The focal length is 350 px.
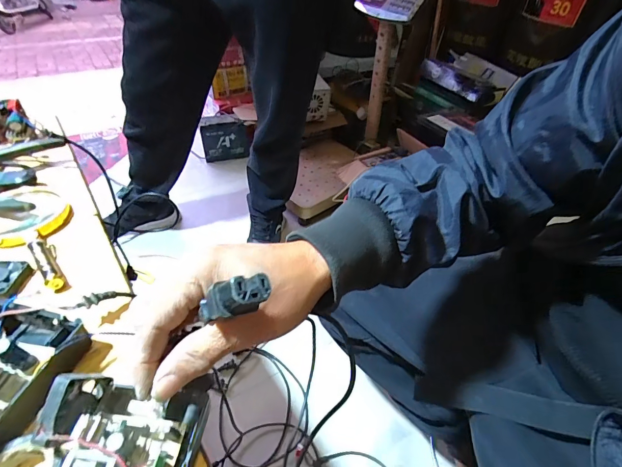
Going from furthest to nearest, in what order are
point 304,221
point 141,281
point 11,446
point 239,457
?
point 304,221, point 141,281, point 239,457, point 11,446

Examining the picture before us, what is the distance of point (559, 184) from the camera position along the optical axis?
0.879 ft

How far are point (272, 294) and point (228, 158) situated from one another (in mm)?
1349

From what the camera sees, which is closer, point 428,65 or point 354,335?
point 354,335

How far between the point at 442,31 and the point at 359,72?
15.42 inches

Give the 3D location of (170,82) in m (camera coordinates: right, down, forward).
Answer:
(-0.303, -0.326, 0.780)

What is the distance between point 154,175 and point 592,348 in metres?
0.99

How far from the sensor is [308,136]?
1.43m

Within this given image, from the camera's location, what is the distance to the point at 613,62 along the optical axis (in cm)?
21.4

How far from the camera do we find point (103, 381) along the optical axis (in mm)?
254

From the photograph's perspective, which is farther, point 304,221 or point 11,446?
point 304,221

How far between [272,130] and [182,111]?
0.21 metres

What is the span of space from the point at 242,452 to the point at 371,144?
3.618 ft

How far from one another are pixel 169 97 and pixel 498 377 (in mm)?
817

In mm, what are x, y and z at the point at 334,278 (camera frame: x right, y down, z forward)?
(18, 32, 255)

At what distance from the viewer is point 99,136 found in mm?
1564

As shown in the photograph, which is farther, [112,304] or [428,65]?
[428,65]

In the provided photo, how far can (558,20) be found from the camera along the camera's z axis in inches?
43.55

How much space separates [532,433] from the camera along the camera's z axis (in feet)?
1.13

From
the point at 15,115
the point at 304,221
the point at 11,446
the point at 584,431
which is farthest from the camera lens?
the point at 304,221

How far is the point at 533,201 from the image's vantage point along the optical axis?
0.961ft

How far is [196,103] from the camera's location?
2.692 feet

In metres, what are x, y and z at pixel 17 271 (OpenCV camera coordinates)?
(-0.273, 0.036, 0.345)
